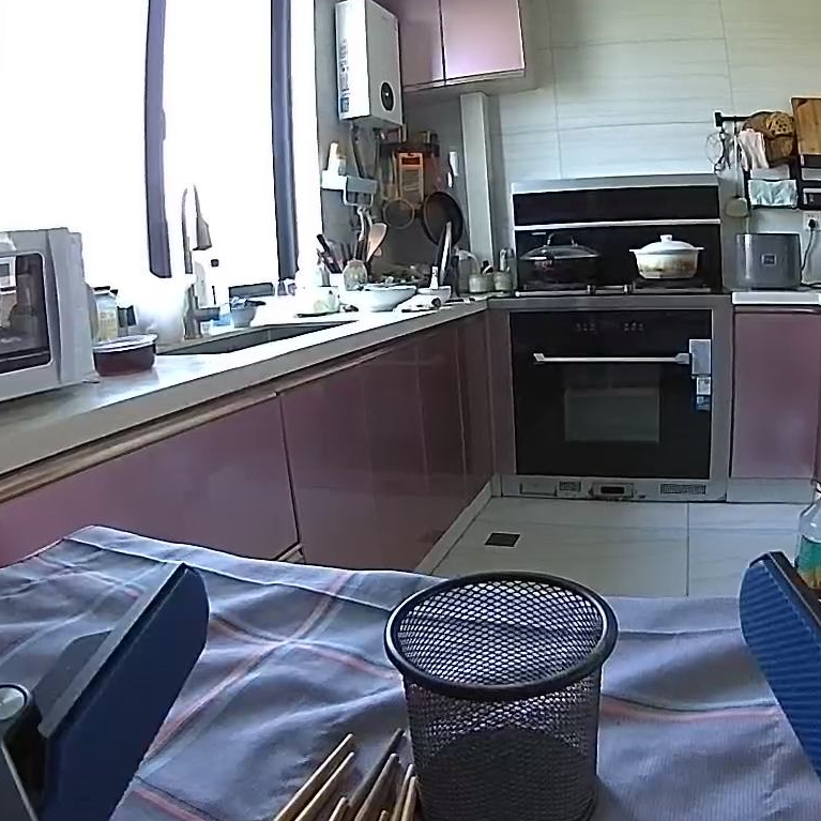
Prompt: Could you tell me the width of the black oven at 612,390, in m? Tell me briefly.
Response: The black oven at 612,390: about 0.7 meters.

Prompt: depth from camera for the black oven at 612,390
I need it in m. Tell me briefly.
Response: Looks like 2.4 meters.

